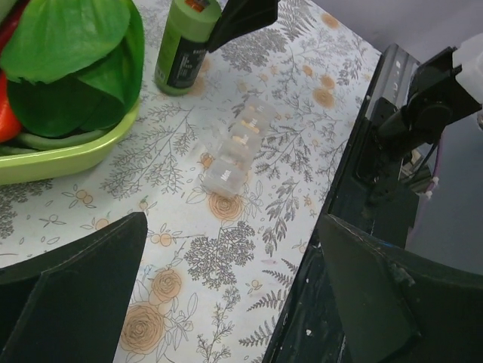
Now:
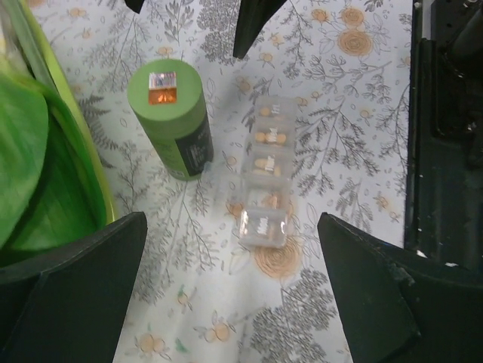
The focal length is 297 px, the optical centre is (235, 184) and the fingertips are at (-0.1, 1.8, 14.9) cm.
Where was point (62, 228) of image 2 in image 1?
[113, 87]
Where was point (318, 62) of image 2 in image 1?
[296, 97]
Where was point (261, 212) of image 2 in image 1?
[227, 166]
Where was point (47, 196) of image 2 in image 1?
[109, 63]
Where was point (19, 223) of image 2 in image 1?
[90, 67]
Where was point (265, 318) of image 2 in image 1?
[201, 243]
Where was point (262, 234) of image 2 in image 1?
[223, 180]
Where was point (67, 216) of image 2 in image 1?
[117, 84]
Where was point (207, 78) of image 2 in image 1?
[217, 69]
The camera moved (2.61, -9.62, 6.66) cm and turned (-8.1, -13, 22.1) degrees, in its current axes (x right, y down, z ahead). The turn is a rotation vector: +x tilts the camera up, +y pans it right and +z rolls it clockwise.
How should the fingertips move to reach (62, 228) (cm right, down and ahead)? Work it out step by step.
In image 1: (113, 87)
Lens distortion: small
Without the rotation = (113, 87) rotated by (8.1, 13, -22.1) degrees = (147, 89)
Shift in y = 89 - 228 = -139 px
Pixels from centre = 89 - 184 = -95 px
Depth = (focal length × move down - pixels from centre × move ahead) / shift = (297 × (-9.62) - (-95) × 6.66) / (-139) = (-2857.14 - (-632.7)) / (-139) = -2224.44 / (-139) = 16.0 cm
Right of the camera ≈ -9.5 cm
Down from the camera ≈ 2.4 cm
From the fingertips = (right, down, depth) - fingertips = (-9.5, 2.4, 16.0) - (-0.1, 1.8, 14.9) = (-9.4, 0.6, 1.1) cm
If I closed now, would that point be between the fingertips? no
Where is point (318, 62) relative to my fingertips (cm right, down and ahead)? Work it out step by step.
In image 1: (296, 97)
Lens distortion: small
Without the rotation = (296, 97) rotated by (8.1, 13, -22.1) degrees = (323, 10)
Shift in y = 10 - 62 = -52 px
Pixels from centre = 10 - 184 = -174 px
Depth = (focal length × move down - pixels from centre × move ahead) / shift = (297 × (-9.62) - (-174) × 6.66) / (-52) = (-2857.14 - (-1158.84)) / (-52) = -1698.3 / (-52) = 32.7 cm
Right of the camera = (x - centre x) × depth / focal length = (318 - 235) × 32.7 / 297 = 9.1 cm
Down from the camera = (y - centre y) × depth / focal length = (62 - 184) × 32.7 / 297 = -13.4 cm
From the fingertips = (right, down, depth) - fingertips = (9.1, -13.4, 32.7) - (-0.1, 1.8, 14.9) = (9.2, -15.2, 17.8) cm
If I closed now, would that point be between the fingertips? no
